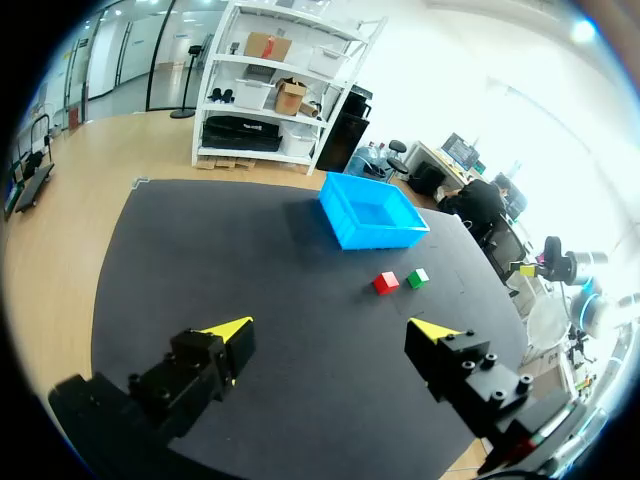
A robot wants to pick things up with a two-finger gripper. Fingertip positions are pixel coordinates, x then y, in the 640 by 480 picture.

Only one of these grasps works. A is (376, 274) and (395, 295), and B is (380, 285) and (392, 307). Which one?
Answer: A

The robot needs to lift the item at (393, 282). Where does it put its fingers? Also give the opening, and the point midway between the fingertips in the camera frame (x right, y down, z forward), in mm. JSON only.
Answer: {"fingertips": [[382, 270], [385, 303]], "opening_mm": 75, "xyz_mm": [100, 76, 374]}

